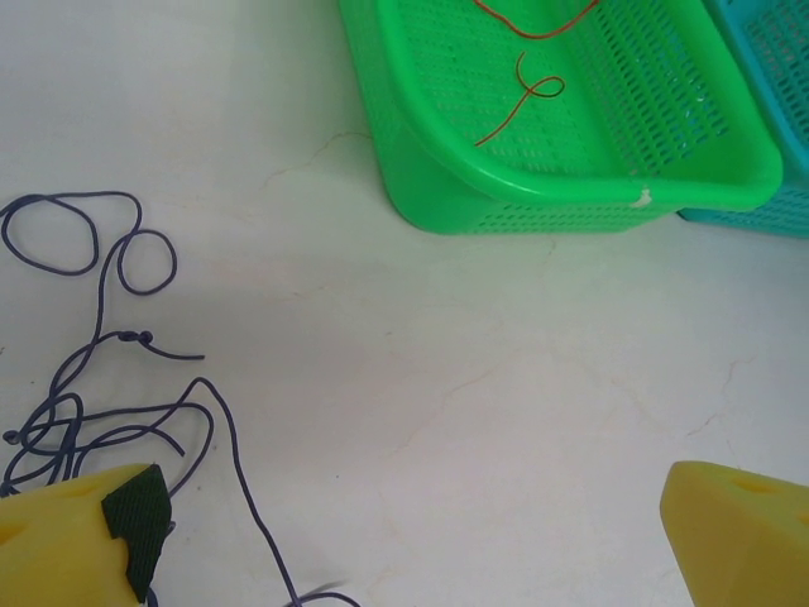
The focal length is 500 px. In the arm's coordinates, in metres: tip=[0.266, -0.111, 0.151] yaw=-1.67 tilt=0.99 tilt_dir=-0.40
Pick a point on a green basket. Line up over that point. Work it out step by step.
Green basket: pixel (652, 132)
Spot straight below the gripper: (280, 525)
Gap right in the picture ≈ 0.229 m
Gap up in the picture ≈ 0.261 m
Picture right, in the arm's axes = (cos(yaw), sin(yaw)) = (cos(-1.67), sin(-1.67)) = (-0.099, -0.995)
Picture up, in the arm's axes = (-sin(yaw), cos(yaw)) = (0.995, -0.099)
Move = gap right × picture right + gap up × picture up = 0.229 × (-0.099, -0.995) + 0.261 × (0.995, -0.099) = (0.237, -0.254) m
Goal = tip + move = (0.266, -0.111) + (0.237, -0.254) = (0.503, -0.365) m
Length of the move = √(0.237² + (-0.254)²) = 0.347 m
Already lined up (within 0.02 m)? 0.347 ≥ 0.02, so no
